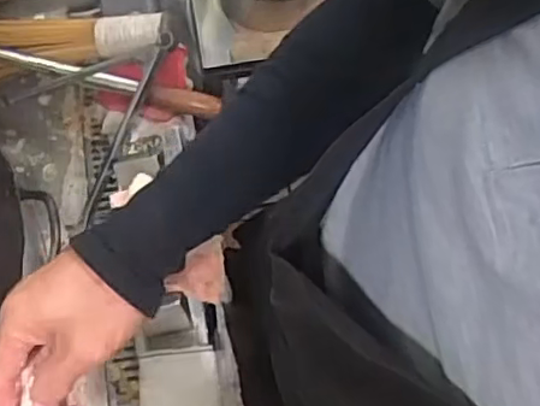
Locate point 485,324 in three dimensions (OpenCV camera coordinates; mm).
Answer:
(91, 51, 314)

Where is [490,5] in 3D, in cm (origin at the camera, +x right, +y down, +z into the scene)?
(9.8, -8.9, 31.4)

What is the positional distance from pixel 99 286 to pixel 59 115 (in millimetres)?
513

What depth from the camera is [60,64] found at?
0.824 metres

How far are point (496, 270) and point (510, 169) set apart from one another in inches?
1.70

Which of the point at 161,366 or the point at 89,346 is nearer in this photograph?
the point at 89,346

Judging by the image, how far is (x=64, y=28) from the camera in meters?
0.811

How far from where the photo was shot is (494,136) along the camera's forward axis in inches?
11.80

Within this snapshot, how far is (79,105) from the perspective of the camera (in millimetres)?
890

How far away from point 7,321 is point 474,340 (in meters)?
0.273

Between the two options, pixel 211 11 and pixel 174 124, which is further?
pixel 211 11

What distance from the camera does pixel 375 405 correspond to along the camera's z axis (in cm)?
41.2

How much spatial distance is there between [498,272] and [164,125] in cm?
57.5

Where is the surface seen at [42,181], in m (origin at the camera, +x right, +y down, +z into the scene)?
(-0.287, -0.027, 0.867)

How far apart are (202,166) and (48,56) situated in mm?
442

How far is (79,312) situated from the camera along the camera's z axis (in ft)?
1.393

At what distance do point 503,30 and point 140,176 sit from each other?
1.689 ft

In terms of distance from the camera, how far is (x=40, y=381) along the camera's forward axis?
438 millimetres

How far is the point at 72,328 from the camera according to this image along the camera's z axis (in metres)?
0.426

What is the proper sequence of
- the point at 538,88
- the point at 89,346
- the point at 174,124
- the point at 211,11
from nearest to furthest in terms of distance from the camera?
the point at 538,88 → the point at 89,346 → the point at 174,124 → the point at 211,11

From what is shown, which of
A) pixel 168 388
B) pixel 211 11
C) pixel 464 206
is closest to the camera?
pixel 464 206

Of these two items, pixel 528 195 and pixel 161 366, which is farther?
pixel 161 366

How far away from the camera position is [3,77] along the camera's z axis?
2.721 ft
